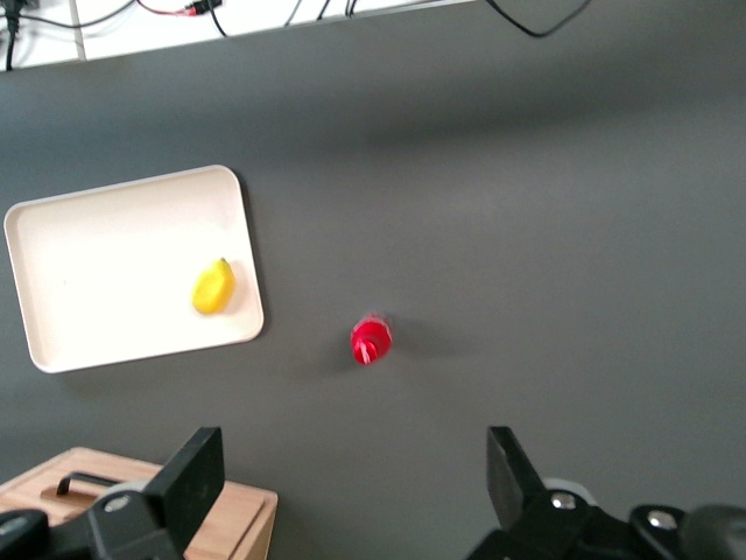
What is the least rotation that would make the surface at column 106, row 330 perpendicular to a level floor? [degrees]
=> 90°
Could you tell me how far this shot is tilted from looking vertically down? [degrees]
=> 3°
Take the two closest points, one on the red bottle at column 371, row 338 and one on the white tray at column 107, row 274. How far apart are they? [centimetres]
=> 14.6 centimeters
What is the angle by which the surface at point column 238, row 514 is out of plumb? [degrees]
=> 3°
